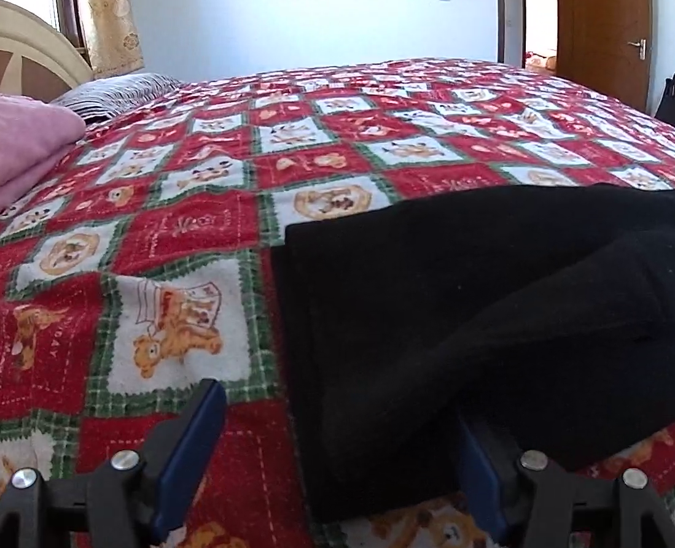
what depth is the spot at pixel (45, 98) at
About 89.1 cm
Which is nearer to the camera, would you say: the spot at pixel (58, 52) or the spot at pixel (123, 187)?
The spot at pixel (123, 187)
distance from camera to the spot at pixel (505, 335)?
About 10.2 cm
Check which of the spot at pixel (120, 356) and the spot at pixel (566, 132) is farther from the camera.
The spot at pixel (566, 132)
